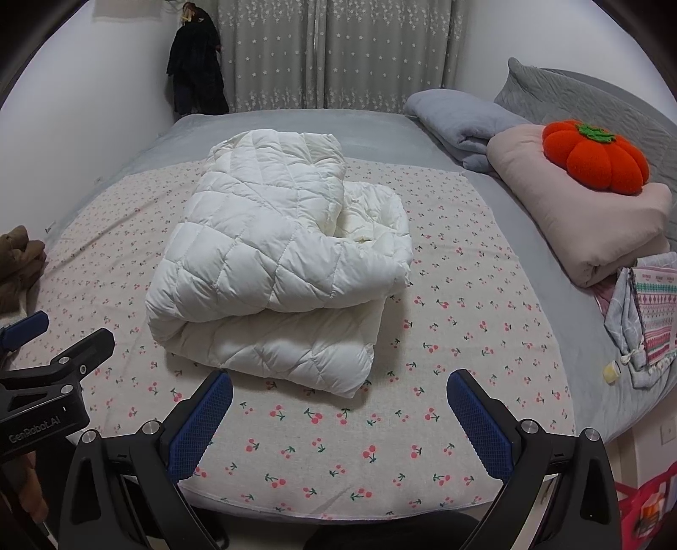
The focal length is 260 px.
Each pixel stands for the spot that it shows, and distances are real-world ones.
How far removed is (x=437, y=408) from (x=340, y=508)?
14.4 cm

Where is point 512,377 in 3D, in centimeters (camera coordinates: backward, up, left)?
(-26.8, -10.3, -22.0)

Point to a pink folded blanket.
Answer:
(583, 207)

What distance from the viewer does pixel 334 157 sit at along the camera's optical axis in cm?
28.8

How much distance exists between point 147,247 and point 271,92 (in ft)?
7.610

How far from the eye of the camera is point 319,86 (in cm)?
181.7

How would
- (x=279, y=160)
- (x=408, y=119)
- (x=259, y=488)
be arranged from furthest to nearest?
(x=408, y=119) → (x=279, y=160) → (x=259, y=488)

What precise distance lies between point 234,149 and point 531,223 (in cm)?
69.6

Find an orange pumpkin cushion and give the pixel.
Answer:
[593, 156]

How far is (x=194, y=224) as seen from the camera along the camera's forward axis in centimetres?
22.9

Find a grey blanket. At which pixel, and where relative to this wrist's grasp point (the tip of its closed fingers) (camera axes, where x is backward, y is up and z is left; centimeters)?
[457,118], offset (-59.2, 68.7, -42.9)

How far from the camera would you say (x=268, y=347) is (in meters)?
0.228

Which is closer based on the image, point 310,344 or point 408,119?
point 310,344

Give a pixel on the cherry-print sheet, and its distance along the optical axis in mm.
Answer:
[465, 321], 324 mm

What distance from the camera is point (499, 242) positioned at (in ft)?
1.494

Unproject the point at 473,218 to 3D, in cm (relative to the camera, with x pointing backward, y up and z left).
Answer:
(-50.3, 17.0, -29.4)

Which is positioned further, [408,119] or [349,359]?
[408,119]

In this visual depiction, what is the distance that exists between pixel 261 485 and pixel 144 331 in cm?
25.2

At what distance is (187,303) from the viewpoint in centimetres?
20.3

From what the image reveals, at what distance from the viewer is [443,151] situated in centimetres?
83.7

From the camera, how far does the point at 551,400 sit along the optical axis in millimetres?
240

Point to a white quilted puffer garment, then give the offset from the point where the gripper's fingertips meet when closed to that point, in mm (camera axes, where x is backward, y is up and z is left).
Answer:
(279, 262), offset (-73, 63, 50)
